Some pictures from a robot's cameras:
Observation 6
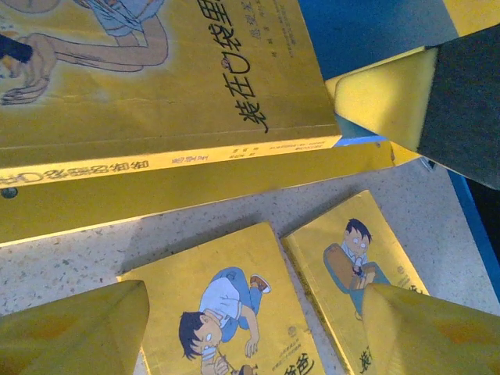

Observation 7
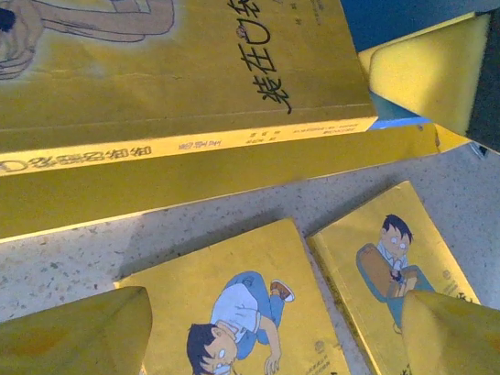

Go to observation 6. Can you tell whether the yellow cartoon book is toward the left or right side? right
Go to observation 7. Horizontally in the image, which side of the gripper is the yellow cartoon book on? right
